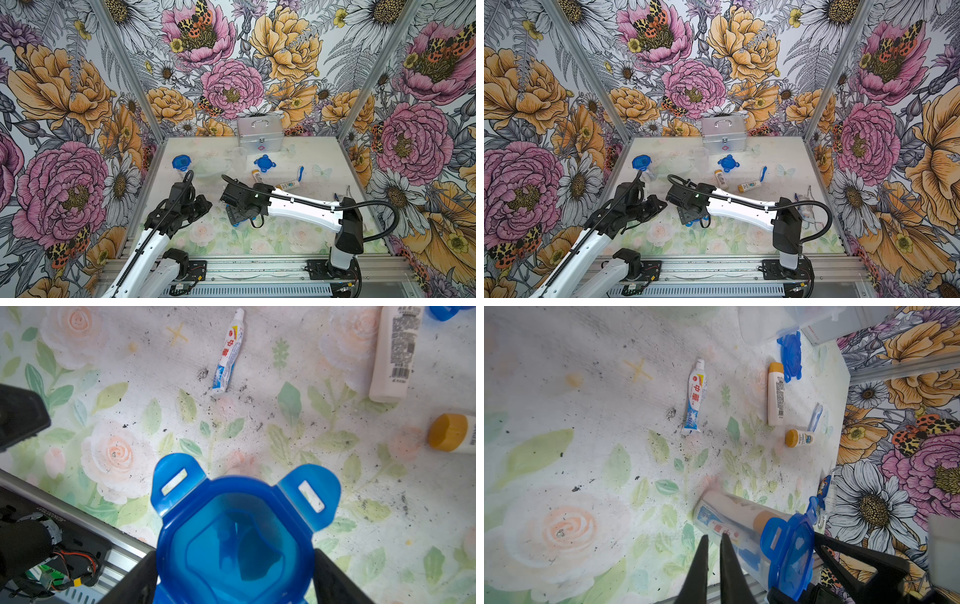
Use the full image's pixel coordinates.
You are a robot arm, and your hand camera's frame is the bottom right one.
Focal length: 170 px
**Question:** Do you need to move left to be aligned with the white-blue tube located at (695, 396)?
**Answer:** Yep.

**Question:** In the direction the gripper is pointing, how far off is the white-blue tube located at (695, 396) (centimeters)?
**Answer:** 17.5 cm more.

